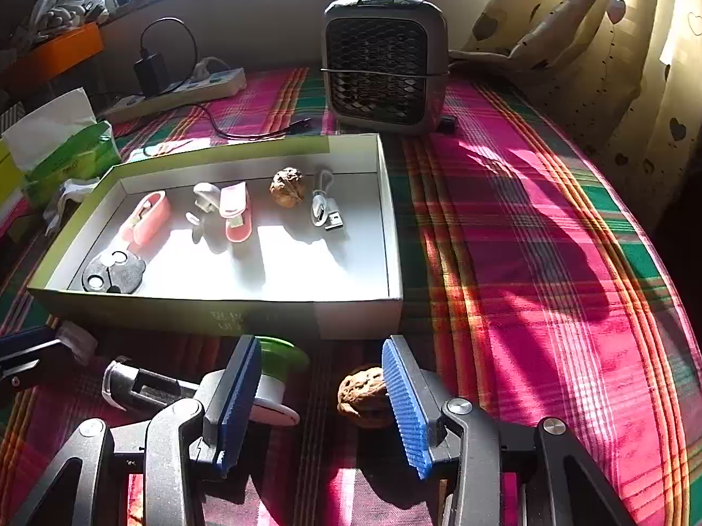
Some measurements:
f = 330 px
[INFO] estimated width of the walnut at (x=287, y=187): 2cm
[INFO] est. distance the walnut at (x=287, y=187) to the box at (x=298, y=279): 7cm
